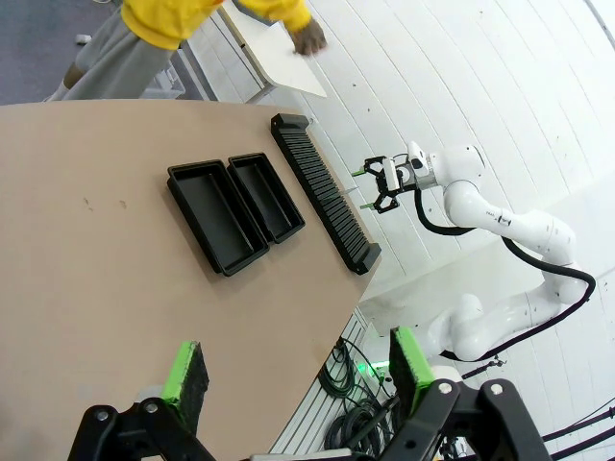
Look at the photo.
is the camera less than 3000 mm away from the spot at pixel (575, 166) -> yes
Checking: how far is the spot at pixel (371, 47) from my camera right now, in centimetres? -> I'd say 186.0 cm.
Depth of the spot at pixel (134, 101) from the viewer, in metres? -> About 0.524 m.
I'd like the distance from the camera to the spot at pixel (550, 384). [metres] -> Roughly 1.847 m.
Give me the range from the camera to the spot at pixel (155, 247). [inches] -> Maybe 17.7 in.
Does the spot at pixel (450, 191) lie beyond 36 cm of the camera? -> yes
